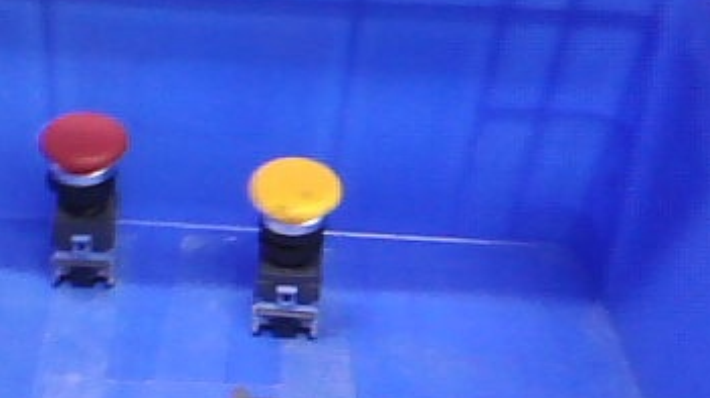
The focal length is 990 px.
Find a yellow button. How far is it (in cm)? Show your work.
Pixel: (296, 188)
Endpoints: (249, 186), (341, 197)
Size in pixels = √((341 − 249)² + (197 − 186)²) = 93 px
Actual size ≈ 3.7 cm
Depth = focal length × actual size / size in pixels = 990 × 3.7 / 93 = 39.4 cm
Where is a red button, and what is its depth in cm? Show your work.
Pixel: (81, 142)
Endpoints: (39, 143), (128, 143)
Size in pixels = 128 − 39 = 89 px
Actual size ≈ 3.7 cm
Depth = focal length × actual size / size in pixels = 990 × 3.7 / 89 = 41.2 cm
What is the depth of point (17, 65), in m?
0.432
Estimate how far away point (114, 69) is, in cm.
43.1
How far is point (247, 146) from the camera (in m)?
0.451
